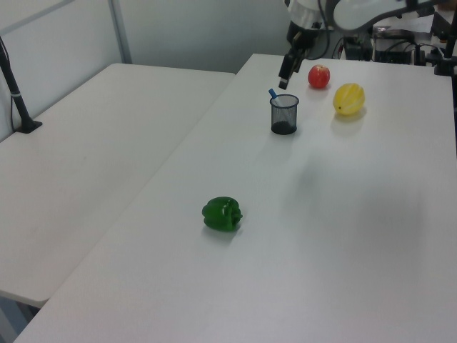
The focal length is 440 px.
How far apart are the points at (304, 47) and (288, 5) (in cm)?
10.5
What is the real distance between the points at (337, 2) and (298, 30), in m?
0.167
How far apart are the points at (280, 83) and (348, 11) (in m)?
0.286
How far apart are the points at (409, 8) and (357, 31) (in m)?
0.102
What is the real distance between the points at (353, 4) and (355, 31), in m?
0.061
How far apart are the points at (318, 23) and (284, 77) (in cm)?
14.8
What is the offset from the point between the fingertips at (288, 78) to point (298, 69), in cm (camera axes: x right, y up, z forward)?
2.8, 2.9, 2.0
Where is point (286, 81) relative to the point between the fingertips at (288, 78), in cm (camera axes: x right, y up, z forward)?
-1.3, -1.6, -5.2
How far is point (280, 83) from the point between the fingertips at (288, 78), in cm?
5.9
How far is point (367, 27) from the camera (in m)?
0.871
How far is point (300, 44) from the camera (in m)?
1.031
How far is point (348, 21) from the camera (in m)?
0.858
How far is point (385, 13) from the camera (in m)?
0.841
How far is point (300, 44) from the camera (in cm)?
103.0
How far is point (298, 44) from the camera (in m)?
1.033
